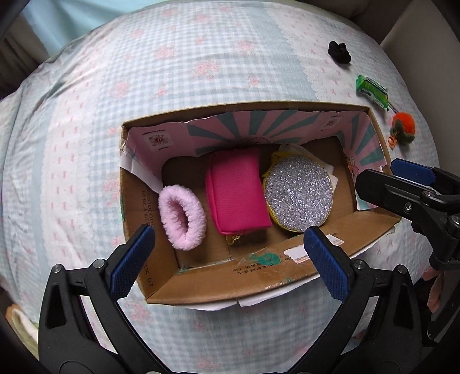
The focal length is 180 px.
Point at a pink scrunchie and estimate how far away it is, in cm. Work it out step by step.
Location: (182, 215)
Edges: (171, 185), (194, 247)
Size in pixels = √((194 − 171)² + (247 − 185)²) = 66 px
True size ≈ 7.2 cm
Depth = focal length × true size ÷ size in pixels = 180 × 7.2 ÷ 66 = 19.6 cm
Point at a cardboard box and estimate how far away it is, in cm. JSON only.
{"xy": [218, 270], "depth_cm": 17.7}
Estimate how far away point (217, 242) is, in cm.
22.3
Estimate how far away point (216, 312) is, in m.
0.202
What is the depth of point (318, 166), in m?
0.235
